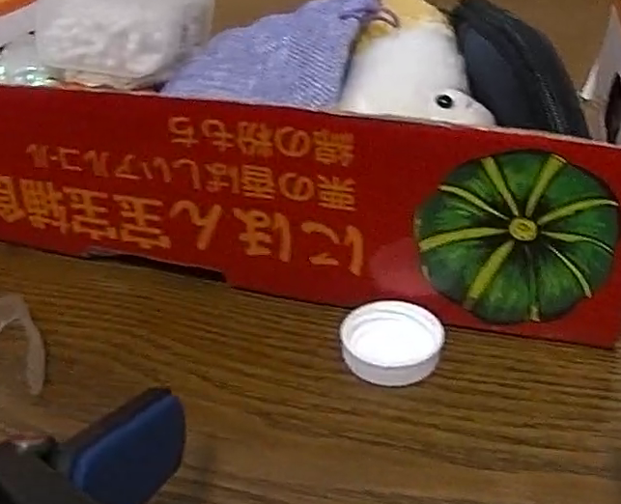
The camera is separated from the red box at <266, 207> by 0.222 m.
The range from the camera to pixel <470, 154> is 0.189 m.
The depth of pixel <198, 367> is 0.215 m.
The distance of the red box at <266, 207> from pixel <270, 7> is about 0.243 m.
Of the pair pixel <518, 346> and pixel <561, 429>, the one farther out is pixel <518, 346>.
